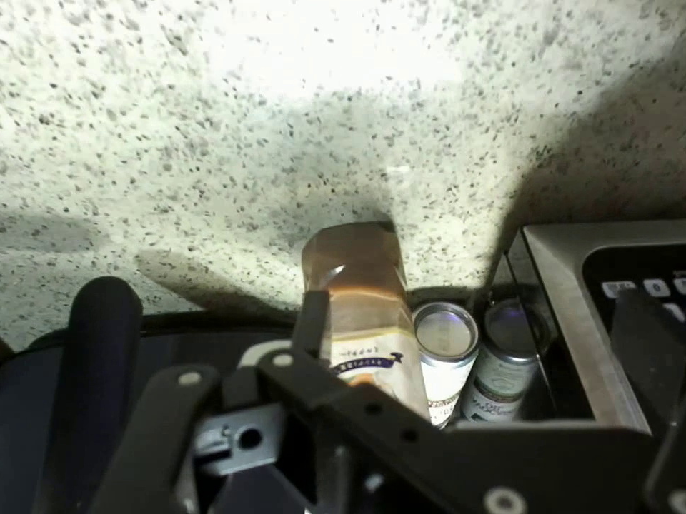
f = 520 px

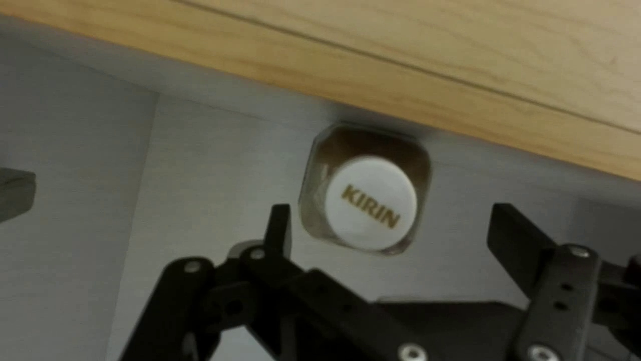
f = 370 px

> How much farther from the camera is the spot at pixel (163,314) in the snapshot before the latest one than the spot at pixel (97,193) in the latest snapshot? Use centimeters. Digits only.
7.5
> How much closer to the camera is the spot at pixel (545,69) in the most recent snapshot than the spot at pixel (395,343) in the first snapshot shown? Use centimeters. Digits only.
13.3
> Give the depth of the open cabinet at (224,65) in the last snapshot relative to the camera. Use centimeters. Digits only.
11.2
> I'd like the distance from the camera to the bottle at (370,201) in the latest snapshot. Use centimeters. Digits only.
11.5
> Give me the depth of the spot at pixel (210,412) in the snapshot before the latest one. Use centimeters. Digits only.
10.1
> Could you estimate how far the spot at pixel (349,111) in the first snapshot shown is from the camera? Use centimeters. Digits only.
25.3
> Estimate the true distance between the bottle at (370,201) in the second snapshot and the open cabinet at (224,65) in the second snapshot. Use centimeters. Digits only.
6.1
